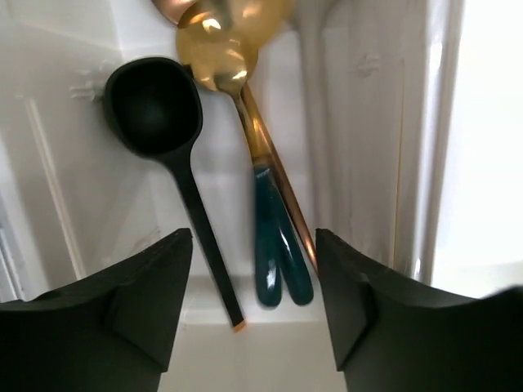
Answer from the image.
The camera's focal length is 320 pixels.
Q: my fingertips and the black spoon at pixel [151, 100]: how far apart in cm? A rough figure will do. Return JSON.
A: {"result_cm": 8}
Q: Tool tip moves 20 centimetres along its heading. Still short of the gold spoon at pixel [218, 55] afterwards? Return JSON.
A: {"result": false}
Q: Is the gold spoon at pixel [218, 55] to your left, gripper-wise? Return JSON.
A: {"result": true}
